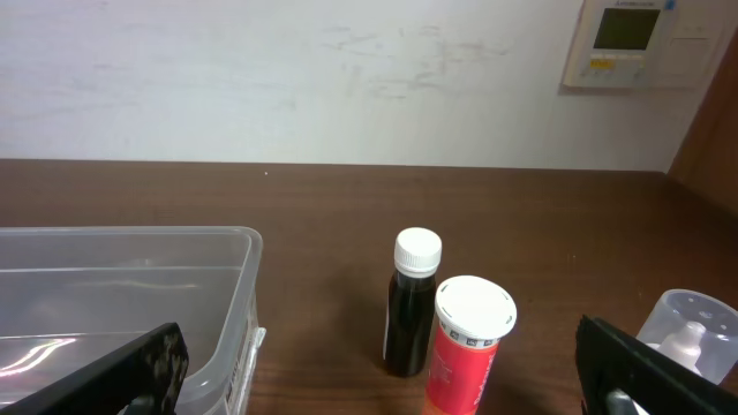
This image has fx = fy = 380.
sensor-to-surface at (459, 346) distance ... 6.1 in.
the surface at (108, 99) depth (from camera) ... 22.0 in.
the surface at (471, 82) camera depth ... 22.4 in.
